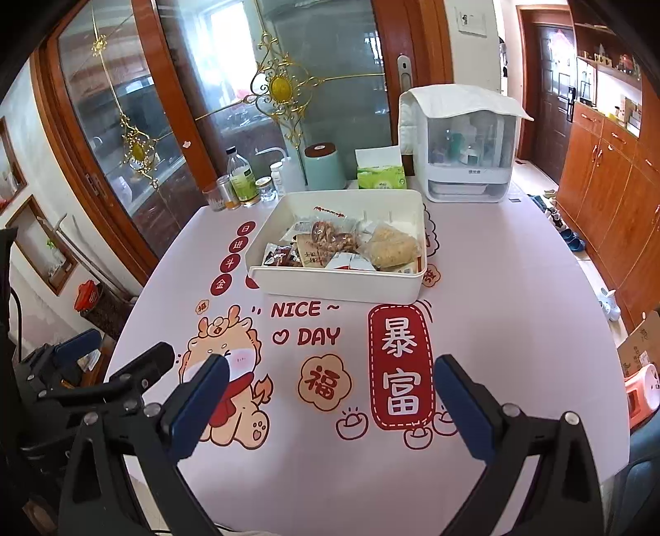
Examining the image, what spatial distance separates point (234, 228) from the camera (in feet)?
2.211

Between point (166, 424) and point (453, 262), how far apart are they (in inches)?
19.60

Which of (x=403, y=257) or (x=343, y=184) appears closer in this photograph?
(x=403, y=257)

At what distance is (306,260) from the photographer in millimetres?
439

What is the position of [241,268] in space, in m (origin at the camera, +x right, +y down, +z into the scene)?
(-0.206, -0.036, 0.553)

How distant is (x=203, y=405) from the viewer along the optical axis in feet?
0.267

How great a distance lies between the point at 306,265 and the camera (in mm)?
433

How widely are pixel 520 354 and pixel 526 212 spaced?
431mm

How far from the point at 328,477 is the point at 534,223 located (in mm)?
706

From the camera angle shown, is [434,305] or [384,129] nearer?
[434,305]

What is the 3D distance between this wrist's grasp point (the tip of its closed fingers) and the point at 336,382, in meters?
0.244

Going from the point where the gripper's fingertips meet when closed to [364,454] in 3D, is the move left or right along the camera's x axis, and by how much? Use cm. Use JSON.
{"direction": "right", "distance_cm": 4.3}

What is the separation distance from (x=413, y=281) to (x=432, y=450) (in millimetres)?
241

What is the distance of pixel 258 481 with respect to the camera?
0.857ft

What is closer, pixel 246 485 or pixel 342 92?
pixel 246 485

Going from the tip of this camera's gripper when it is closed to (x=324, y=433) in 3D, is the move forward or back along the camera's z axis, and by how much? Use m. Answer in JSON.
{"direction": "forward", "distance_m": 0.172}

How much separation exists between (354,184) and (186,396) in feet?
2.371

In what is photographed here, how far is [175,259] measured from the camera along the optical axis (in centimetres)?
64.3

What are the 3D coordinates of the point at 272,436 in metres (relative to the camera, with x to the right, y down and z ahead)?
(-0.084, 0.218, 0.307)

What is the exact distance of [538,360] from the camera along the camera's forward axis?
290 mm

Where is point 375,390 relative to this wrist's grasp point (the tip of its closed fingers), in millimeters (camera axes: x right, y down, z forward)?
(62, 114, 201)

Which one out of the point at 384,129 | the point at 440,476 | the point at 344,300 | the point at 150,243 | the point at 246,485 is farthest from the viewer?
the point at 150,243

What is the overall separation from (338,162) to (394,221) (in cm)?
24.3

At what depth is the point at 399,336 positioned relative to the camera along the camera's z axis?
0.379 meters

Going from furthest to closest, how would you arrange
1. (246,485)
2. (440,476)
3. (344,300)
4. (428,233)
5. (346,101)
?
(346,101), (428,233), (344,300), (246,485), (440,476)

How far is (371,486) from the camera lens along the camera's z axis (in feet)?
0.791

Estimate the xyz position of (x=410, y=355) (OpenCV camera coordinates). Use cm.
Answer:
(11.9, 10.7, 35.4)
